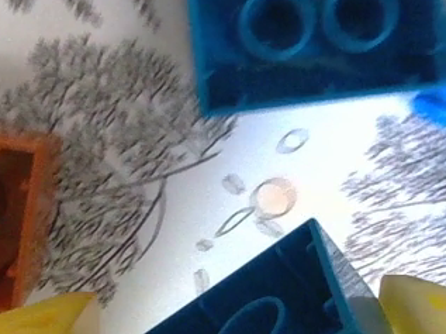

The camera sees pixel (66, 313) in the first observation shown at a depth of 3.3 inches.
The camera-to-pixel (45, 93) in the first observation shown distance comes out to 4.6 inches.
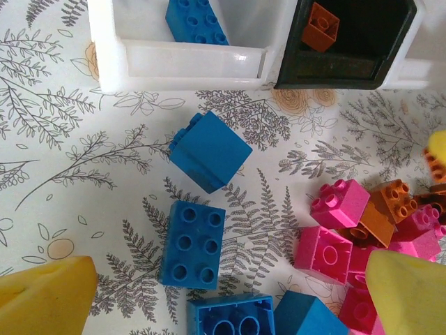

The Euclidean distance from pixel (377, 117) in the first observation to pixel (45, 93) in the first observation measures 2.9 inches.
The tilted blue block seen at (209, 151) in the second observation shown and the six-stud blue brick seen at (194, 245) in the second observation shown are 2.2 inches apart.
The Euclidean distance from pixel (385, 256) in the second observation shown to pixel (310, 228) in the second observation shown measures 4.6 inches.
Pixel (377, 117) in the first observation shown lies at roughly 4.9 inches from the camera.
